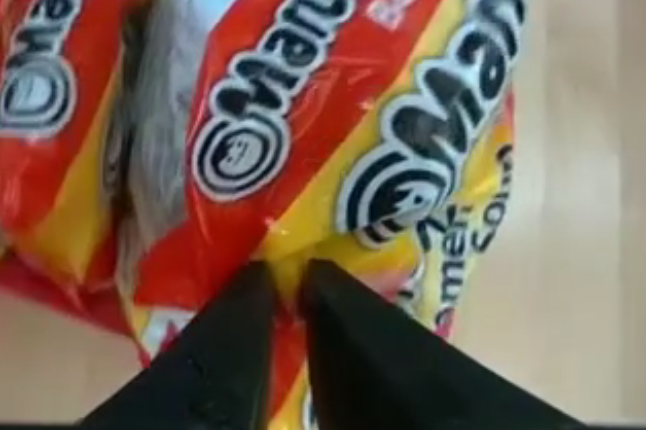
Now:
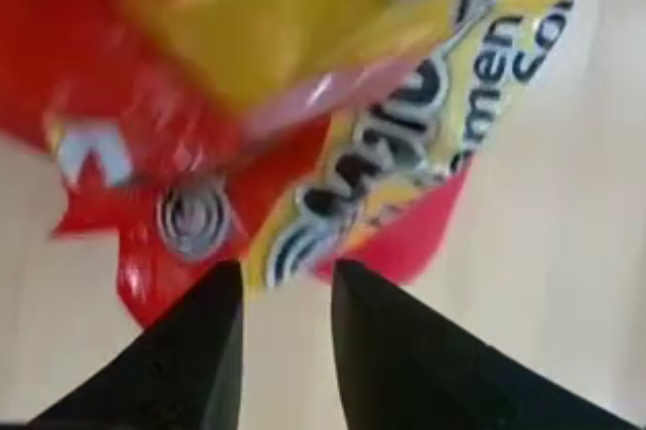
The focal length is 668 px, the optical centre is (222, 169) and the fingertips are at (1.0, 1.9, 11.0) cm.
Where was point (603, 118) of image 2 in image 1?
[567, 255]
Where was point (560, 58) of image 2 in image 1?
[520, 209]
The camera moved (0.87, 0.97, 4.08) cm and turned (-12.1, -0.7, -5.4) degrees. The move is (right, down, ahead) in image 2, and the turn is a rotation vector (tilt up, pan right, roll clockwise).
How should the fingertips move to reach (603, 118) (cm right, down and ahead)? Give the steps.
Same point in image 1: (567, 255)
Lens distortion: small
With the camera's turn undone = (567, 255) rotated by (12.1, 0.7, 5.4) degrees = (571, 146)
Parallax in x = 571 − 603 = -32 px
Pixels from centre = 571 − 222 = 349 px
Depth = (focal length × move right − pixels from centre × move ahead) / parallax = (668 × 0.87 − 349 × 4.08) / (-32) = (581.16 − 1423.92) / (-32) = -842.76 / (-32) = 26.3 cm
Right of the camera ≈ 15.2 cm
Down from the camera ≈ -2.0 cm
From the fingertips = (right, down, depth) − fingertips = (15.2, -2.0, 26.3) − (1.0, 1.9, 11.0) = (14.2, -3.9, 15.3) cm
Would closing now pinch that exact spot? no
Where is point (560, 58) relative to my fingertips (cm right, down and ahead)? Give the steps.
Same point in image 1: (520, 209)
Lens distortion: small
With the camera's turn undone = (520, 209) rotated by (12.1, 0.7, 5.4) degrees = (533, 96)
Parallax in y = 96 − 58 = 38 px
Pixels from centre = 96 − 169 = -73 px
Depth = (focal length × move down − pixels from centre × move ahead) / parallax = (668 × 0.97 − (-73) × 4.08) / 38 = (647.96 − (-297.84)) / 38 = 945.8 / 38 = 24.9 cm
Right of the camera = (x − centre x) × depth / focal length = (560 − 222) × 24.9 / 668 = 12.6 cm
Down from the camera = (y − centre y) × depth / focal length = (58 − 169) × 24.9 / 668 = -4.1 cm
From the fingertips = (right, down, depth) − fingertips = (12.6, -4.1, 24.9) − (1.0, 1.9, 11.0) = (11.6, -6.0, 13.9) cm
Would closing now pinch that exact spot? no
